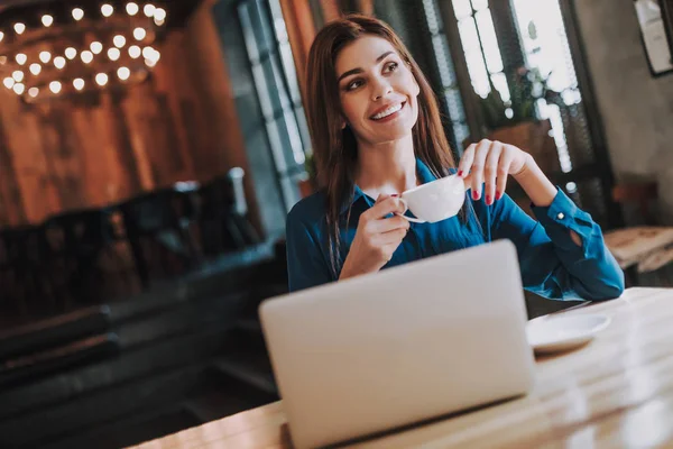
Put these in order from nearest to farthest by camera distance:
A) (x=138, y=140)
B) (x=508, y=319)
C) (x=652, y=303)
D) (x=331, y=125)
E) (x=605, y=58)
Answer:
(x=508, y=319) < (x=652, y=303) < (x=331, y=125) < (x=605, y=58) < (x=138, y=140)

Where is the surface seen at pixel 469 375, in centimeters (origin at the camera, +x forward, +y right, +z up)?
(85, 15, -17)

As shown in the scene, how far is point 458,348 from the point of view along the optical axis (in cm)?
83

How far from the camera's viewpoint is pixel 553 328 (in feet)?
3.71

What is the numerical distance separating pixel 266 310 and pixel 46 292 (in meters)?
7.79

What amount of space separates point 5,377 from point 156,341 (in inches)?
42.5

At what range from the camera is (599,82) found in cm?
382

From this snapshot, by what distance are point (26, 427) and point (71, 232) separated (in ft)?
8.25

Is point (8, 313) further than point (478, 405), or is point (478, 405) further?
point (8, 313)

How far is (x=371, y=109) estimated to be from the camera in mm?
1417

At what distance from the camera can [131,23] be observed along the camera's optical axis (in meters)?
7.39

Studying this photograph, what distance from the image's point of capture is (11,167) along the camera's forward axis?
923 cm

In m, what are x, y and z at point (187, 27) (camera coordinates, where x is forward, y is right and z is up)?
(9.56, -1.86, 2.46)

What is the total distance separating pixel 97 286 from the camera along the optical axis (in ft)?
25.9

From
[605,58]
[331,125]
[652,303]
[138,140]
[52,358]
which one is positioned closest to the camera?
[652,303]

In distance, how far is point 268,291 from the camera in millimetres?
6133

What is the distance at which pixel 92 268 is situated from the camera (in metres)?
7.82

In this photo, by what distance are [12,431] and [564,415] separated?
5031 mm

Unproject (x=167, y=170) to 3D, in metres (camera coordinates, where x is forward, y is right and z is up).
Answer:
(9.89, -2.18, 0.70)

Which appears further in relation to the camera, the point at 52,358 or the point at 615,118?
the point at 52,358

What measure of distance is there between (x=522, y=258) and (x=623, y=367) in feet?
1.97

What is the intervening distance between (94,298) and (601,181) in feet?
17.2
